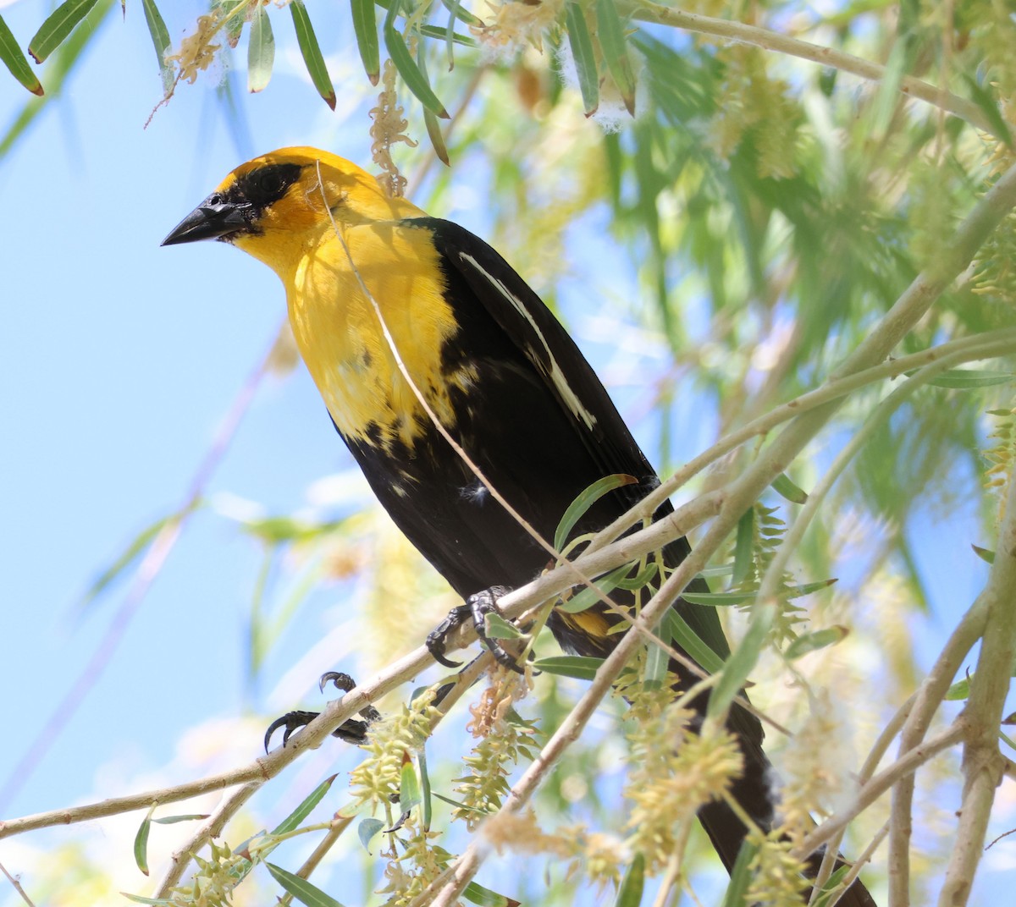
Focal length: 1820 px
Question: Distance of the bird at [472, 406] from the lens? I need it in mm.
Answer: I'd say 419 millimeters.

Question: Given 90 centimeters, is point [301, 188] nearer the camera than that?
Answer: Yep.

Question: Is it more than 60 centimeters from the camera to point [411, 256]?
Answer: Nope.

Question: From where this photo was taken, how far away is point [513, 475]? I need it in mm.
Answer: The camera is 425 millimeters from point [513, 475].

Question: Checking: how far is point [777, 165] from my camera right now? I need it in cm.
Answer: 31.9 centimeters.

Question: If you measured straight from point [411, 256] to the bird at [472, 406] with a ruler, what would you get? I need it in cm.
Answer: About 3.9 centimeters apart.

